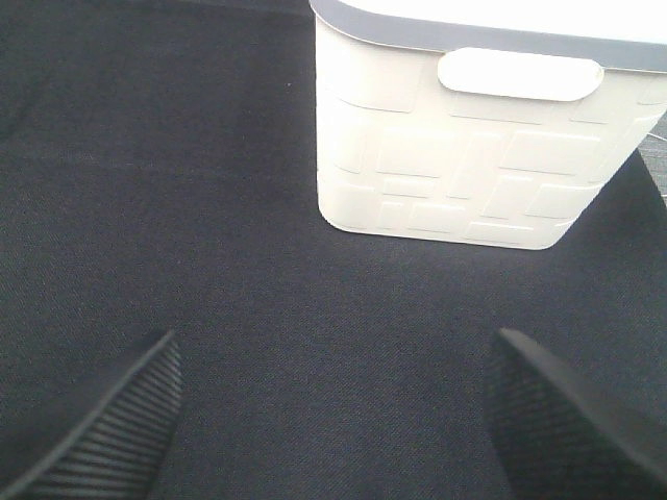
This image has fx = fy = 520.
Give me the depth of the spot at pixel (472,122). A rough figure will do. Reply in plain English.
The camera is separated from the spot at pixel (472,122) by 33cm.
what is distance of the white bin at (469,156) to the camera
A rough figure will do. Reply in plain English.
The white bin at (469,156) lies at roughly 35cm from the camera.
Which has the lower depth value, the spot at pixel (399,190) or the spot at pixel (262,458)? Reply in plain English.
From the camera's viewpoint, the closer of the spot at pixel (399,190) and the spot at pixel (262,458) is the spot at pixel (262,458).
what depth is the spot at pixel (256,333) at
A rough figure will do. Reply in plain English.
From the lens, the spot at pixel (256,333) is about 38cm away.
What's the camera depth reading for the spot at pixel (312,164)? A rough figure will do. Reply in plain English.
Seen from the camera, the spot at pixel (312,164) lies at a depth of 50cm.
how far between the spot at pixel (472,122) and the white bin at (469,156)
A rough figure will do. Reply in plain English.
The Euclidean distance from the spot at pixel (472,122) to the white bin at (469,156) measures 3cm.
